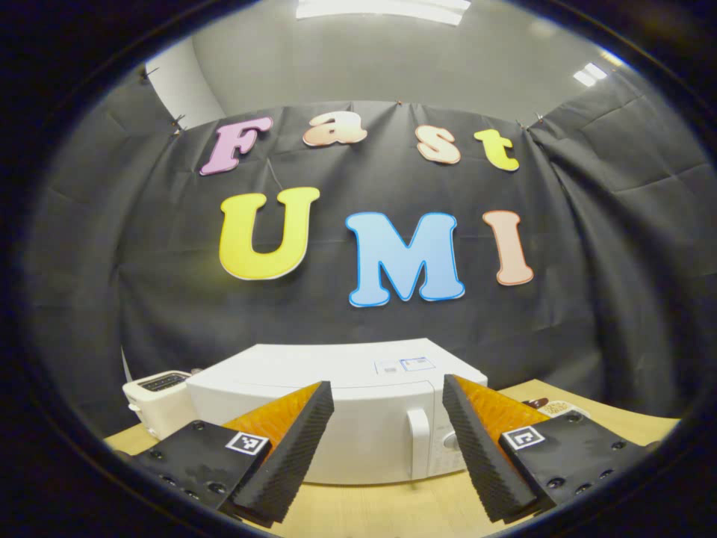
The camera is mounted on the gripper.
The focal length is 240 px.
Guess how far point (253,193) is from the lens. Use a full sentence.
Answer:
Relative to the camera, point (253,193) sits at a depth of 74.4 cm.
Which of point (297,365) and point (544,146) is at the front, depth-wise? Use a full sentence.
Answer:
In this photo, of point (297,365) and point (544,146), the one closer to the camera is point (297,365).
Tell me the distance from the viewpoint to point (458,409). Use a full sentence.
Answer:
The z-distance from the camera to point (458,409) is 10.1 cm.
